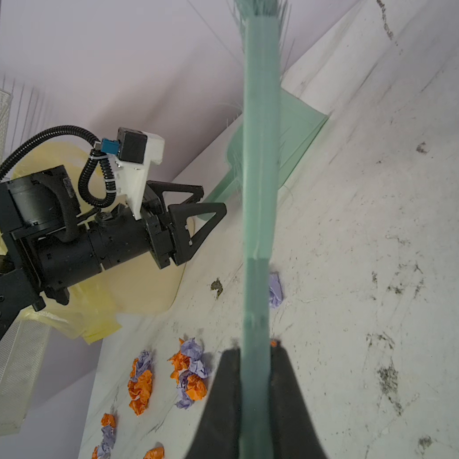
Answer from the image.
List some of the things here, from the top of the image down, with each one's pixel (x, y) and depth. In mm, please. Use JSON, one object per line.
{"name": "purple crumpled paper", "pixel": [275, 287], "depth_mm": 323}
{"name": "purple crumpled paper", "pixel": [190, 348], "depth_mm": 400}
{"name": "purple crumpled paper", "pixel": [144, 362], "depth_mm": 499}
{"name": "orange crumpled paper", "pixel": [181, 362], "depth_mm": 399}
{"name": "orange crumpled paper", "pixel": [196, 389], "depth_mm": 365}
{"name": "orange crumpled paper", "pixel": [139, 391], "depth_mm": 481}
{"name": "purple crumpled paper", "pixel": [184, 401], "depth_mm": 376}

